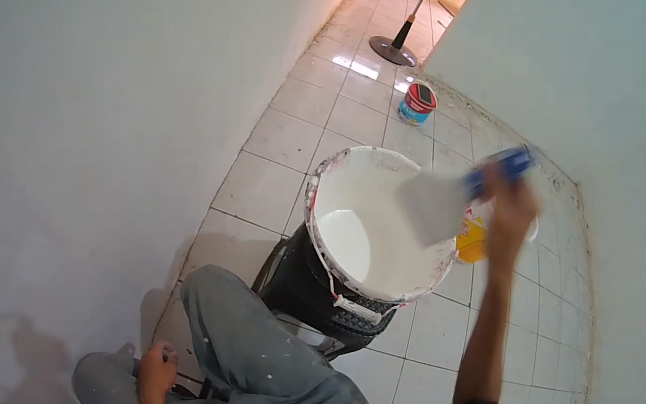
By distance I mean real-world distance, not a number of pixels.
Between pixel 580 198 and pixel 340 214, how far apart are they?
2.60 meters

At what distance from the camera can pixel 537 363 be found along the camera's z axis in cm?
114.3

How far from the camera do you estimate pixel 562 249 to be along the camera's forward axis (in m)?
1.63

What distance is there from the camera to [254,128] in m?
1.35

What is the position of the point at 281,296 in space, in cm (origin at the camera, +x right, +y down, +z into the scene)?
(-8.8, 20.1, 60.9)

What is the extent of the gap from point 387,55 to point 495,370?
228.6 cm

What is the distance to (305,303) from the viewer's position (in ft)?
1.87

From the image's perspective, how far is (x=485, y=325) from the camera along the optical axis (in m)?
0.29

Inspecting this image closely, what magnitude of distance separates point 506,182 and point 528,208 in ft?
0.12

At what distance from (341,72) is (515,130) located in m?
1.62

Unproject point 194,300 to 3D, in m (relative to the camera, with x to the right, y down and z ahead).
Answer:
(-0.229, 0.170, 0.475)

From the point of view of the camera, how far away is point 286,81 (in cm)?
156.5

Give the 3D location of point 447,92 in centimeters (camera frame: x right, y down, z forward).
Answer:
(93.6, -86.1, 202.6)

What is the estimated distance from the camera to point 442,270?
1.553ft

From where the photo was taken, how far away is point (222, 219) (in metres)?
1.10

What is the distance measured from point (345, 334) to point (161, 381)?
39.0cm

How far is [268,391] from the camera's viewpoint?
40.0 cm
